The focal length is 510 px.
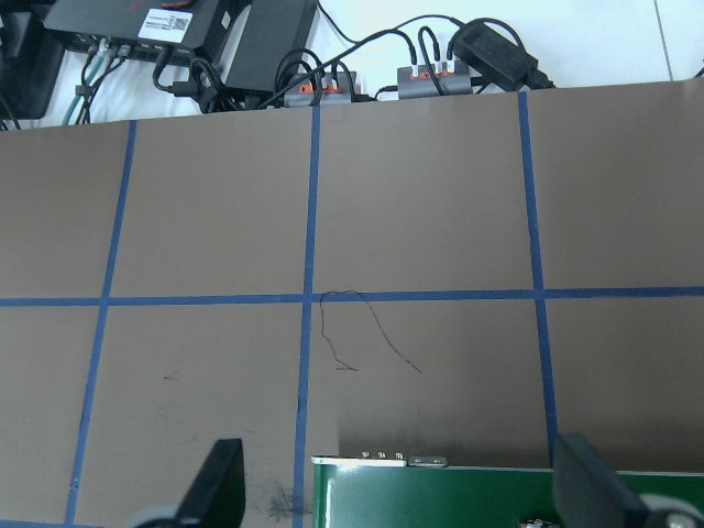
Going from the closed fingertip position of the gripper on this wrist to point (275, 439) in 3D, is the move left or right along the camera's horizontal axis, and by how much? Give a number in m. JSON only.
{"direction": "left", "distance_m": 0.094}

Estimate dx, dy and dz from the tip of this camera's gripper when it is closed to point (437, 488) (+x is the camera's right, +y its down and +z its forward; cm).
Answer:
(5.4, 12.7, 25.8)

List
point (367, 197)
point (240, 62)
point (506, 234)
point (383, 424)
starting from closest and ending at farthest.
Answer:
1. point (383, 424)
2. point (506, 234)
3. point (367, 197)
4. point (240, 62)

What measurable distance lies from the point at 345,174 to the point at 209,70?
0.26 metres

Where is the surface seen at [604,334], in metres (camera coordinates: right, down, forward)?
(0.242, 0.070, 0.498)

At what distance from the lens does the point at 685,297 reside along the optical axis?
49.7 centimetres

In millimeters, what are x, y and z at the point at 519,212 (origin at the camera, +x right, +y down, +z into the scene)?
(175, -54, 548)

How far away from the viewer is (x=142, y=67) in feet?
2.48

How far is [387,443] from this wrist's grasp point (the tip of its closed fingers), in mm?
358

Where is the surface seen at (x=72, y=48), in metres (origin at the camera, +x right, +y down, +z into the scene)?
(-0.436, -0.328, 0.776)

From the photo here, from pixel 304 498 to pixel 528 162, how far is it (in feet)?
1.39

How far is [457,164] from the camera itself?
0.58 meters

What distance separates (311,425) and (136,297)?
253mm

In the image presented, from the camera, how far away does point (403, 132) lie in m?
0.60

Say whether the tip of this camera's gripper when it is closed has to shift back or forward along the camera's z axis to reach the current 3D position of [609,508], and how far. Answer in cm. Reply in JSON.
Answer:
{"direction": "back", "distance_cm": 4.7}

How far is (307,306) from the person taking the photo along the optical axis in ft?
1.81

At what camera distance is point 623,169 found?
0.55 meters

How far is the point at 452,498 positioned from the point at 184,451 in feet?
0.92

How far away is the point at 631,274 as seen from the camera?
512 mm

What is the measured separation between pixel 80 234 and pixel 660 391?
659 mm

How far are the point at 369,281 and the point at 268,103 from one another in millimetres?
290

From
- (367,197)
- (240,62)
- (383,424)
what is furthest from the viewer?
(240,62)

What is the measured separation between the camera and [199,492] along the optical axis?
11.7 centimetres

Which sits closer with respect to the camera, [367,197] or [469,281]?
[469,281]

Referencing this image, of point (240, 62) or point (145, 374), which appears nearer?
point (145, 374)

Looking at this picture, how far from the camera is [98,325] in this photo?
0.58 metres
